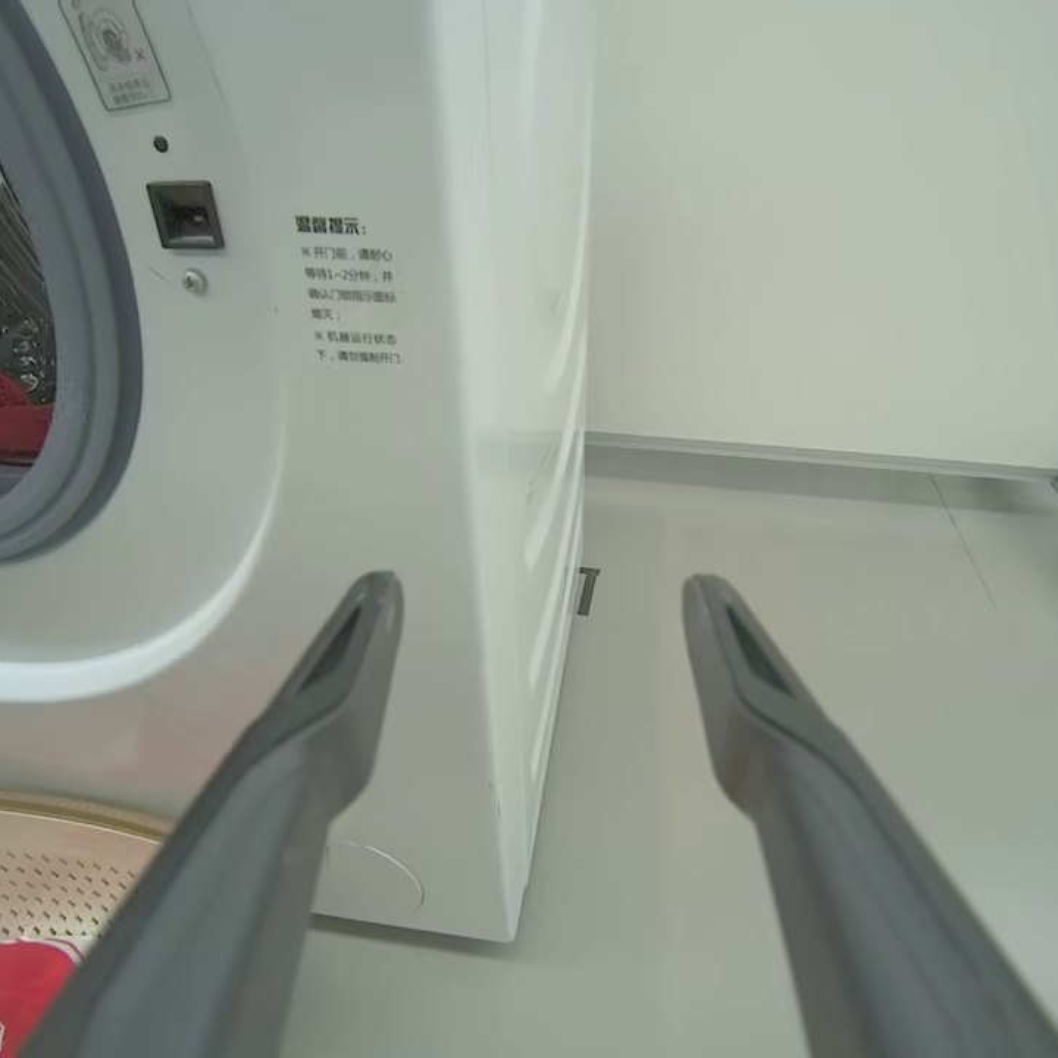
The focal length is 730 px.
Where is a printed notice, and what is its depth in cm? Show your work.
Pixel: (347, 262)
Endpoints: (342, 216), (358, 366)
Size in pixels = sqrt((358 - 342)^2 + (366 - 216)^2) = 151 px
Real size ≈ 4.4 cm
Depth = focal length * real size / size in pixels = 730 * 4.4 / 151 = 21.3 cm
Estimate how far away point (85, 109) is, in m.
0.213
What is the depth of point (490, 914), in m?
0.429
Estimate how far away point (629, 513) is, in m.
0.896
